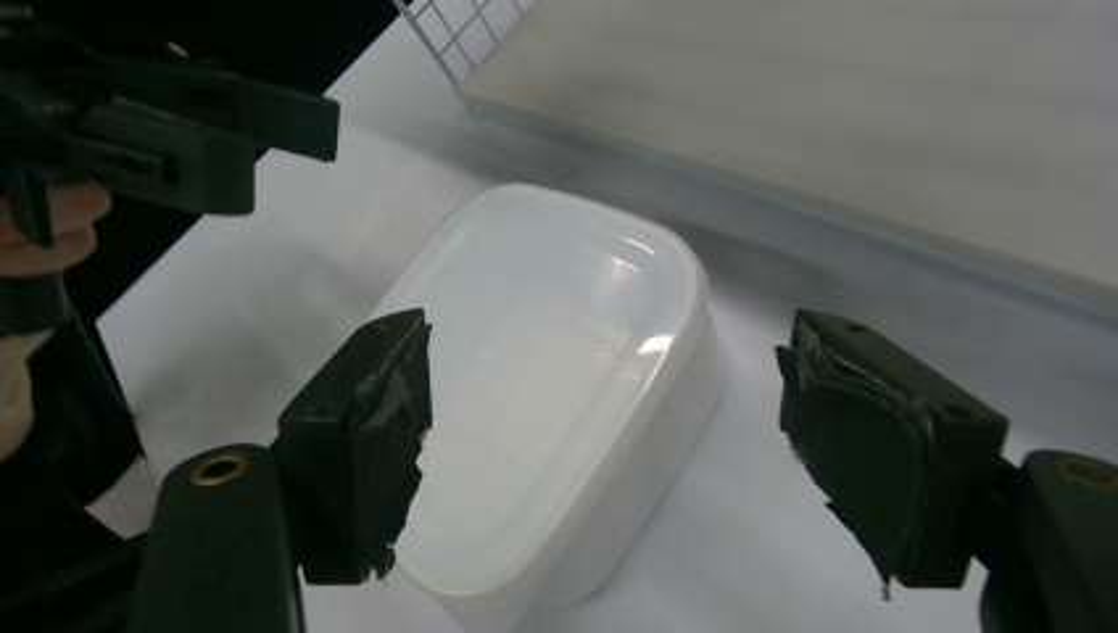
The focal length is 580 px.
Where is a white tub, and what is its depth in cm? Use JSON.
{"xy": [557, 286], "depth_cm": 18.2}
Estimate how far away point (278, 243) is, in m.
0.391
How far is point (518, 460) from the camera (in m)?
0.158
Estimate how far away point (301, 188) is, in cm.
41.5
